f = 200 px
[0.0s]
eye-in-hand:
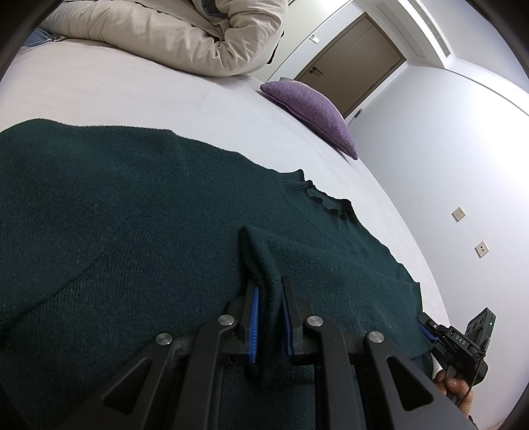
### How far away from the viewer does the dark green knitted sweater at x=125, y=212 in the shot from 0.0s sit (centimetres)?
About 8.8cm from the camera.

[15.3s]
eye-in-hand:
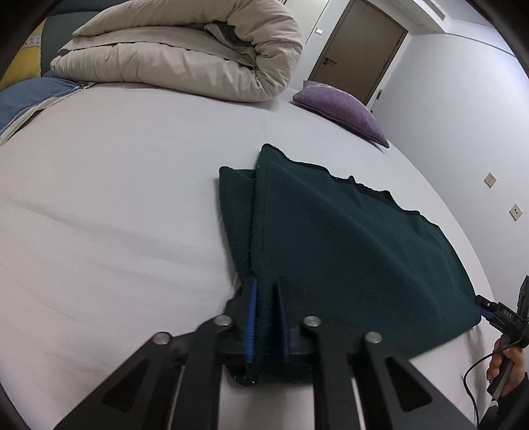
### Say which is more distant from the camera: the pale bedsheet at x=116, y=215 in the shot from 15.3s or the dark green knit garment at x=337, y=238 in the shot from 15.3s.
The dark green knit garment, it's more distant.

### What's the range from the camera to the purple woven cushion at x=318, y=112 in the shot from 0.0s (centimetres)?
It's roughly 60.7cm from the lens.

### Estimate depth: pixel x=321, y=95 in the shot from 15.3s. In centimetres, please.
Pixel x=321, y=95 in the shot from 15.3s sits about 63.5cm away.

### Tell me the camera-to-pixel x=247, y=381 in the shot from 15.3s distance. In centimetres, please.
About 9.5cm from the camera.

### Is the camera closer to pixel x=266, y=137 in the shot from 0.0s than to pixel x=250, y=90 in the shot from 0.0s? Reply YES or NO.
YES

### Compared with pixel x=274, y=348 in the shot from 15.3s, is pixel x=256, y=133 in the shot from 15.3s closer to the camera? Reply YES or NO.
NO

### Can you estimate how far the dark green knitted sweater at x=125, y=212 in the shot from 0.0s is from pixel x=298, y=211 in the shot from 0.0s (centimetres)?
I'd say 15.1cm.

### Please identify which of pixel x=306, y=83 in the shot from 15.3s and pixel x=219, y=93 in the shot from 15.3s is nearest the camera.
The closer one is pixel x=219, y=93 in the shot from 15.3s.

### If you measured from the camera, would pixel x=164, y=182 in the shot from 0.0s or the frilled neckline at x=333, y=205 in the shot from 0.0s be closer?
Pixel x=164, y=182 in the shot from 0.0s is nearer.

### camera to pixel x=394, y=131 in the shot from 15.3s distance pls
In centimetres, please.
Looks like 181.7cm.

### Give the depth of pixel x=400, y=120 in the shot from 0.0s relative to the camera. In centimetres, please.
About 166.1cm.

